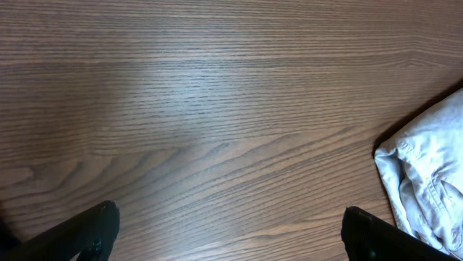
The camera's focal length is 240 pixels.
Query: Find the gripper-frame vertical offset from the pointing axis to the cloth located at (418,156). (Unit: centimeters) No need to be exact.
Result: 10 cm down
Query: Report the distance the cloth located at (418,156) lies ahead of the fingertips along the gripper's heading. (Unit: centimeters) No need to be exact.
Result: ~21 cm
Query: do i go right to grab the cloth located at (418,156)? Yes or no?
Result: yes
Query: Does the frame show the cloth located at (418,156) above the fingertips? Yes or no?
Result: yes
